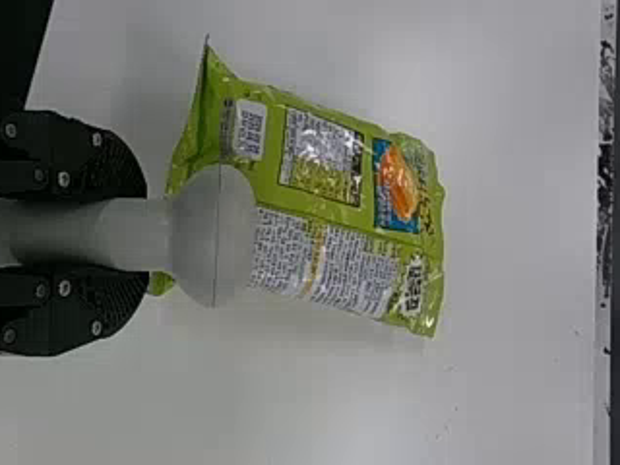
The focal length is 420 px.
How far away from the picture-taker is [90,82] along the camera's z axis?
0.283 metres

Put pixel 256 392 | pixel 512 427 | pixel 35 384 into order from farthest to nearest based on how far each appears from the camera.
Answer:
pixel 512 427 > pixel 256 392 > pixel 35 384

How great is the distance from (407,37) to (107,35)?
0.919 ft

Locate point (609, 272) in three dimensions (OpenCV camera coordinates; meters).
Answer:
(1.238, 0.166, 1.834)

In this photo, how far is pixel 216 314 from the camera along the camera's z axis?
30.6cm

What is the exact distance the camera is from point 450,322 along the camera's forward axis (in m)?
0.409

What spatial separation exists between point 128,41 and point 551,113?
46.7 cm

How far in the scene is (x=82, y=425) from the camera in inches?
10.26

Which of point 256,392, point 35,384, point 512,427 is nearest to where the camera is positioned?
point 35,384

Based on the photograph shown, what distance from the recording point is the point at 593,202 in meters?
0.530

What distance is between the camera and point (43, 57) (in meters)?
0.271

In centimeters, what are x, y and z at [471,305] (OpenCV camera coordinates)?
(15.7, 7.1, 42.3)

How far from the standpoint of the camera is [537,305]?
467 mm

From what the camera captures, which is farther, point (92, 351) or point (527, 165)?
point (527, 165)

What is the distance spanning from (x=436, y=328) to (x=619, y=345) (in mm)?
1858

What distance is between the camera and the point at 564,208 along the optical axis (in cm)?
50.4

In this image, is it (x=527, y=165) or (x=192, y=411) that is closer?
(x=192, y=411)

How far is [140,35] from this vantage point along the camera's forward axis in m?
0.301

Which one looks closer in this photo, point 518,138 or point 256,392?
point 256,392

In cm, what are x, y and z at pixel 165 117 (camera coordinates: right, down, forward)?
(-10.8, -8.6, 30.5)

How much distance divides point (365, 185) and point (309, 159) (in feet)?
0.162

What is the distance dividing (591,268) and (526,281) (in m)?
0.115

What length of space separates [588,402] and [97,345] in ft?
1.674
